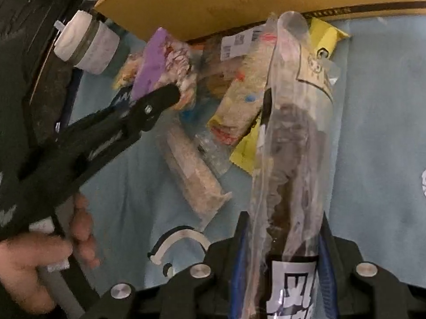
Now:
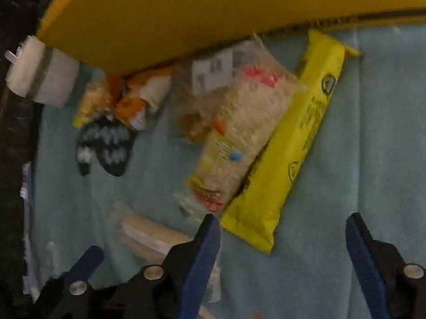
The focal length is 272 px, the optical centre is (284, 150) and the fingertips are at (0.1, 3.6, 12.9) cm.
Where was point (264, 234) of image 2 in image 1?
[263, 168]
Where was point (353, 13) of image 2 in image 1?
[346, 5]
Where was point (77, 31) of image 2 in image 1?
[126, 8]
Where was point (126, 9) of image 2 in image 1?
out of view
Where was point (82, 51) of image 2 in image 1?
[130, 24]
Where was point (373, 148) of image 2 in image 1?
[354, 105]
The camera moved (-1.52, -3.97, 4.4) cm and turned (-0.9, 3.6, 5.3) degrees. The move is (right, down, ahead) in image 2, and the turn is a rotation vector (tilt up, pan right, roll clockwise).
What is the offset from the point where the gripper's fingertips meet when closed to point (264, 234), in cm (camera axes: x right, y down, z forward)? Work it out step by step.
Match in image 1: (263, 168)
Lens distortion: small
Without the rotation = (263, 168) rotated by (0.9, -3.6, -5.3) degrees = (247, 166)
Disparity in y = 166 - 234 = -68 px
Pixels from centre = 166 - 150 = 16 px
Depth = (focal length * move down - pixels from centre * move ahead) / disparity = (272 * (-3.97) - 16 * 4.4) / (-68) = (-1079.84 - 70.4) / (-68) = -1150.24 / (-68) = 16.9 cm
Right of the camera: about -1.3 cm
Down from the camera: about 5.4 cm
Offset = (right, down, depth) - fingertips = (-1.3, 5.4, 16.9) - (0.1, 3.6, 12.9) = (-1.4, 1.8, 4.0) cm
Between the fingers? no
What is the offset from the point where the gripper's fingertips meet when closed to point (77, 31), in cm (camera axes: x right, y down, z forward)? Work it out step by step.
Match in image 1: (126, 8)
Lens distortion: too large to triangulate
Depth: about 16.7 cm
Right of the camera: about -18.0 cm
Down from the camera: about -10.4 cm
Offset = (right, down, depth) - fingertips = (-18.0, -10.4, 16.7) - (0.1, 3.6, 12.9) = (-18.1, -14.0, 3.8) cm
Between the fingers? no
